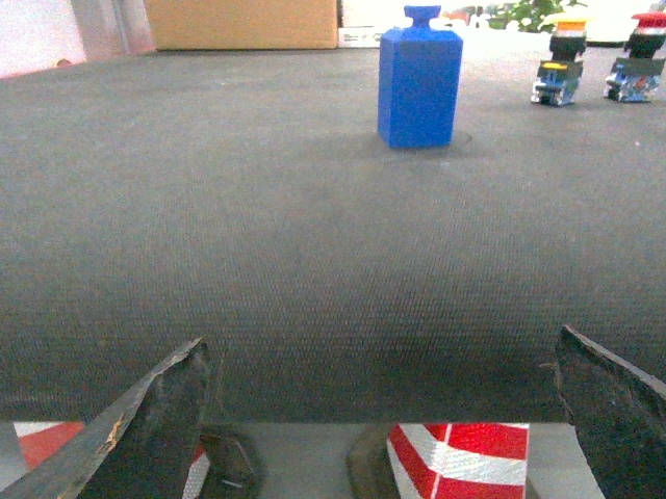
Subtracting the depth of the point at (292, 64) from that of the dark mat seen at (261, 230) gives -53 cm.
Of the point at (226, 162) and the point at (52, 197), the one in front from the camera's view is the point at (52, 197).
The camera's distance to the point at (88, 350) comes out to 16 cm.
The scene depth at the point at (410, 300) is 16 cm.
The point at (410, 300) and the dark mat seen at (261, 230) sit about 8 cm from each other.
